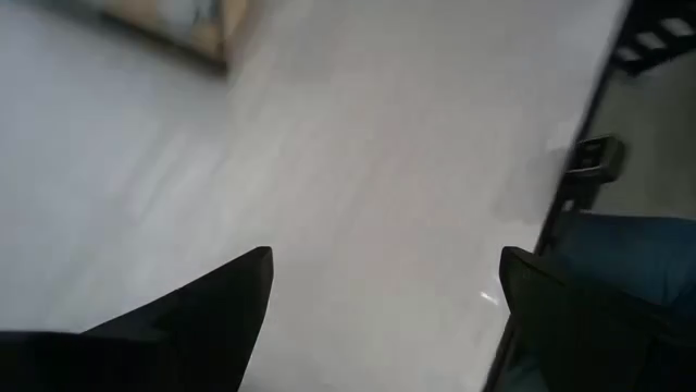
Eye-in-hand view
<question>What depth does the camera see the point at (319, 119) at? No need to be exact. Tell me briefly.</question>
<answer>From the viewpoint of this photo, the point at (319, 119) is 33 centimetres away.</answer>
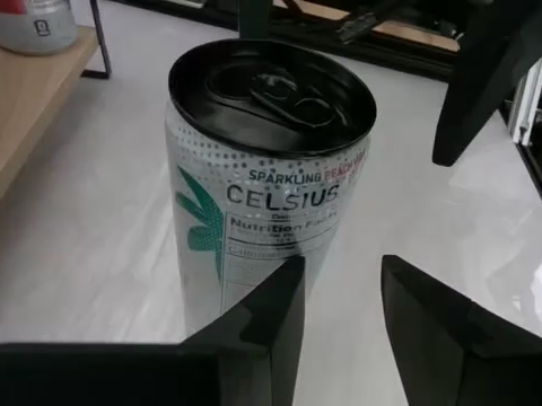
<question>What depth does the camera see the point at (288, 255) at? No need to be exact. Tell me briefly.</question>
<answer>From the viewpoint of this photo, the point at (288, 255) is 11 centimetres away.</answer>
